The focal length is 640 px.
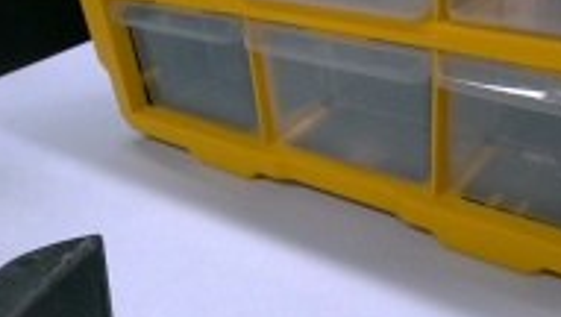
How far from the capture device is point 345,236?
355 millimetres

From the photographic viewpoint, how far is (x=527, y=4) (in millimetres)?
259

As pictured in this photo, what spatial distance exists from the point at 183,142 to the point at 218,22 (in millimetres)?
104

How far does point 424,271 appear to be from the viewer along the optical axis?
319mm

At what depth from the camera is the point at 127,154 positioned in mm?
476

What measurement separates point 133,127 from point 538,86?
308 mm

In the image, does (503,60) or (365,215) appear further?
(365,215)

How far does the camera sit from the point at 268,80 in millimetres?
386

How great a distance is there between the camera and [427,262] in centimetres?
32.5

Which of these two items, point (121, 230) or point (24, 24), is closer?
point (121, 230)

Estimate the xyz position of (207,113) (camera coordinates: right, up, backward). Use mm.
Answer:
(-48, 30, -443)

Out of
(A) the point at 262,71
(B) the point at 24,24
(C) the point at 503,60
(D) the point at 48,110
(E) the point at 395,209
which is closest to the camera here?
(C) the point at 503,60

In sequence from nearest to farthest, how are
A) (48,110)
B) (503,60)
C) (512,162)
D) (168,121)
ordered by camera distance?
1. (503,60)
2. (512,162)
3. (168,121)
4. (48,110)

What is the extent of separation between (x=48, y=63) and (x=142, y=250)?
1.196 ft

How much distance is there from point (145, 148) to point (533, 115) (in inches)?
11.42

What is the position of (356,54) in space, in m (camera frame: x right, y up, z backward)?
(0.039, 0.051, -0.320)

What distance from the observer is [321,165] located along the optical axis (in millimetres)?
379

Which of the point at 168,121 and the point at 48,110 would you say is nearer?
the point at 168,121

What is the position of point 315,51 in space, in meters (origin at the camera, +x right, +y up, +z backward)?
(0.019, 0.055, -0.336)

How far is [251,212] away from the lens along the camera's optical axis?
1.271 ft

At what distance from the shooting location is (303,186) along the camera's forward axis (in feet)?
1.33

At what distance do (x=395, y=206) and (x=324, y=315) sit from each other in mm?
80

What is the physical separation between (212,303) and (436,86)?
153 mm
